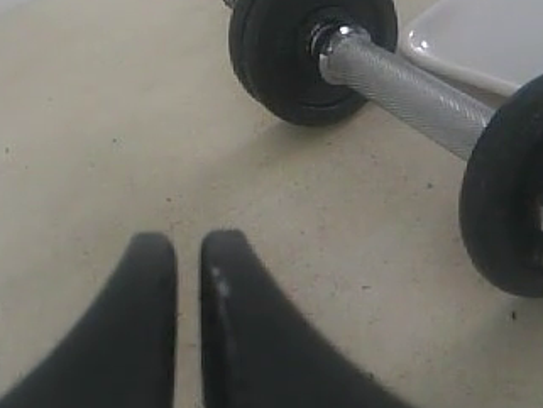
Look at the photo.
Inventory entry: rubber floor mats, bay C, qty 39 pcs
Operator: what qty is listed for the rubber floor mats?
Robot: 39 pcs
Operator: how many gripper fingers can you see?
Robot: Two gripper fingers are visible.
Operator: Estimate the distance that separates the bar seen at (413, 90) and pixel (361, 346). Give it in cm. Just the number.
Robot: 10.5
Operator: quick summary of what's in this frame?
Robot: A dumbbell with black weights and a silver knurled handle lies on a beige surface next to a glossy white object, with two dark gripper fingers in the foreground.
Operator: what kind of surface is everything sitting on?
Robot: It's a plain beige surface with small dark specks on it.
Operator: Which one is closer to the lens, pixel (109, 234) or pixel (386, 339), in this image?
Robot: pixel (386, 339)
